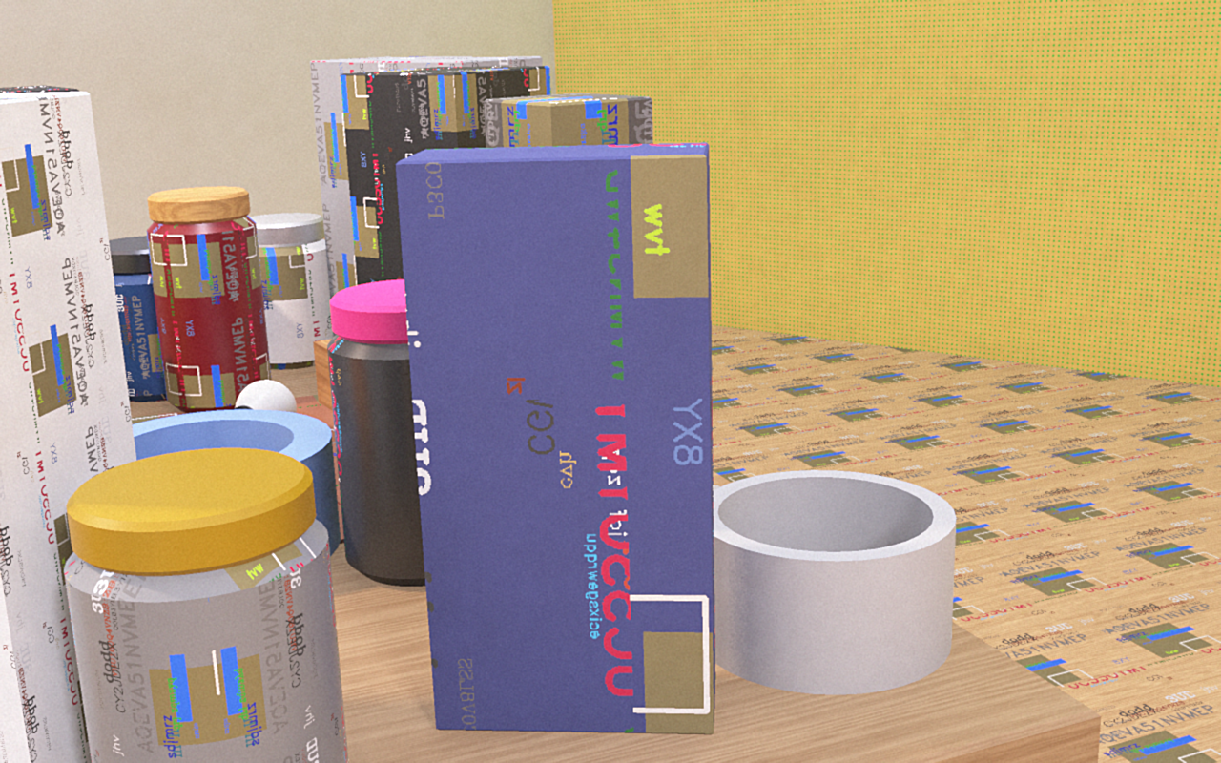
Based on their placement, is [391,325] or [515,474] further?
[391,325]

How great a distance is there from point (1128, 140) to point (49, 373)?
11.465ft

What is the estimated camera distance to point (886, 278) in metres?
3.981

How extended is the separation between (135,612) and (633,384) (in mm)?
151

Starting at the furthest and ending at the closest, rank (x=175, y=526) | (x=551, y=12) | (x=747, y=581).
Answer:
(x=551, y=12)
(x=747, y=581)
(x=175, y=526)

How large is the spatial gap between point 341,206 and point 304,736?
555mm

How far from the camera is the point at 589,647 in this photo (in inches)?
16.83

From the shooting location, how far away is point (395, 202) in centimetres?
65.1

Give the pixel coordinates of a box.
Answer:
(564, 433)

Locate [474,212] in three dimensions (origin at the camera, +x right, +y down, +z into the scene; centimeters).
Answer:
(-3.9, -4.9, 39.5)

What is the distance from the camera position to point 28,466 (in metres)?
0.384

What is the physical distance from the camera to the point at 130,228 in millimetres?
3293

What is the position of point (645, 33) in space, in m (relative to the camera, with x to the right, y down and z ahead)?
(0.109, -1.092, 4.279)

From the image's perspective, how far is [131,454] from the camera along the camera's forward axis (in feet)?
1.424

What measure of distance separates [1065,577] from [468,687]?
2.126m

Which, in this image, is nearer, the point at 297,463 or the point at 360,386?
the point at 297,463

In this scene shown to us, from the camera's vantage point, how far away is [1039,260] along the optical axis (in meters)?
3.702

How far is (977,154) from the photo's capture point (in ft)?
12.257
